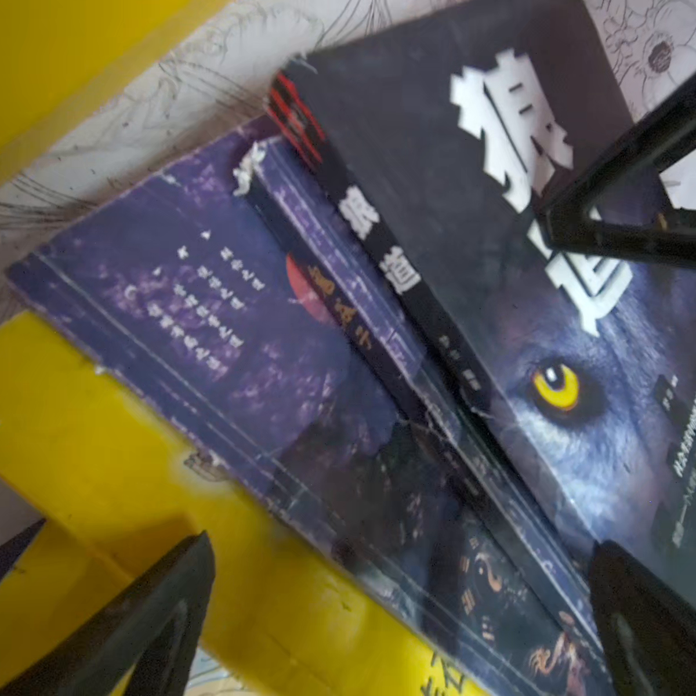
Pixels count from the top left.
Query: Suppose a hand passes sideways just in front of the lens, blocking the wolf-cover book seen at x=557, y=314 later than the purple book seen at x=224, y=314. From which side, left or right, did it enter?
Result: Left.
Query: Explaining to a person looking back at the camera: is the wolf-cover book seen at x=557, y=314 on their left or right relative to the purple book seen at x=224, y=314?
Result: Left.
